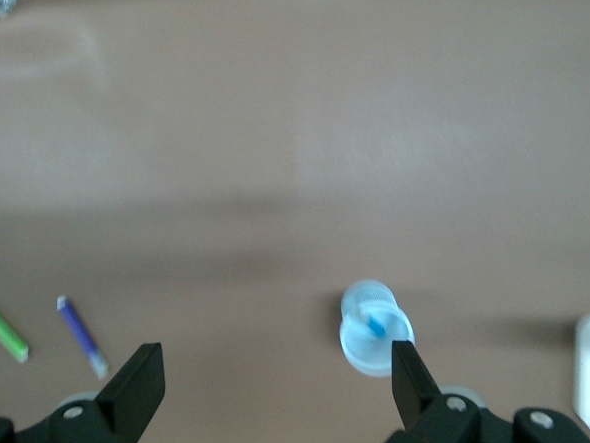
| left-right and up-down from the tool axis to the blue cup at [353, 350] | Right: 8.0 cm / down: 16.8 cm |
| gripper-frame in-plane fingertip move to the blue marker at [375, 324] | Right: 11.8 cm / down: 15.5 cm |
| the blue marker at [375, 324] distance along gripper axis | 37.6 cm |
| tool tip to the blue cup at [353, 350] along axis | 32.6 cm |
